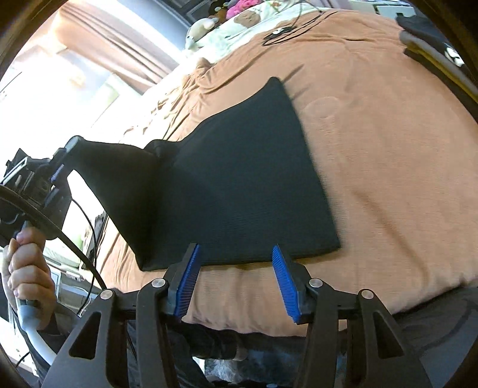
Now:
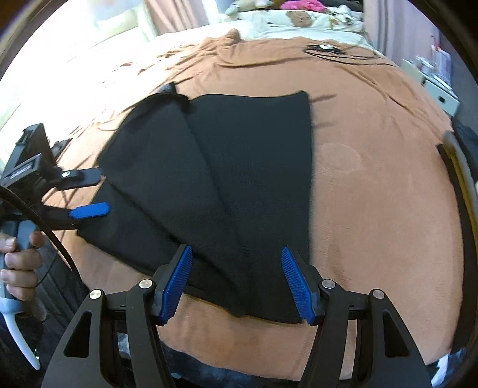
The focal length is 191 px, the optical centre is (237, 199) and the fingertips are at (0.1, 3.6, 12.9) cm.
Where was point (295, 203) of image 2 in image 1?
[295, 162]
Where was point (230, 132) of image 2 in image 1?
[227, 139]
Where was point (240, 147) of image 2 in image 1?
[238, 145]
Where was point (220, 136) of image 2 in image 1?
[221, 146]
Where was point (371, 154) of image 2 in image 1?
[348, 91]
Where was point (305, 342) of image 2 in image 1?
[354, 272]
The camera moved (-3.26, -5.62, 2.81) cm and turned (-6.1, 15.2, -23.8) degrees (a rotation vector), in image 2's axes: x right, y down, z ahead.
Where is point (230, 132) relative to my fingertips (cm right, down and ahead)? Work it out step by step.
Match in image 1: (227, 139)
Lens distortion: small
Corrected for the turn = (227, 139) rotated by (6.1, -15.2, 23.8) degrees = (206, 104)
Shift in y = 104 - 132 = -28 px
Pixels from centre = 104 - 199 = -95 px
Depth = (focal length * move down - pixels from centre * move ahead) / shift = (191 * (-5.62) - (-95) * 2.81) / (-28) = (-1073.42 - (-266.95)) / (-28) = -806.47 / (-28) = 28.8 cm
Right of the camera: about -1.1 cm
Down from the camera: about -10.5 cm
Offset = (right, down, depth) - fingertips = (-1.1, -10.5, 28.8) - (0.1, 3.6, 12.9) = (-1.2, -14.1, 15.9) cm
Is that point where the fingertips would close? no
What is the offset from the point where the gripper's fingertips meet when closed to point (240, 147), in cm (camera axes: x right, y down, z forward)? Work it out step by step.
Match in image 1: (238, 145)
Lens distortion: small
Corrected for the turn = (238, 145) rotated by (6.1, -15.2, 23.8) degrees = (215, 116)
Shift in y = 116 - 147 = -31 px
Pixels from centre = 116 - 199 = -83 px
Depth = (focal length * move down - pixels from centre * move ahead) / shift = (191 * (-5.62) - (-83) * 2.81) / (-31) = (-1073.42 - (-233.23)) / (-31) = -840.19 / (-31) = 27.1 cm
Right of the camera: about 0.5 cm
Down from the camera: about -7.5 cm
Offset = (right, down, depth) - fingertips = (0.5, -7.5, 27.1) - (0.1, 3.6, 12.9) = (0.4, -11.1, 14.2) cm
Is that point where the fingertips would close? no
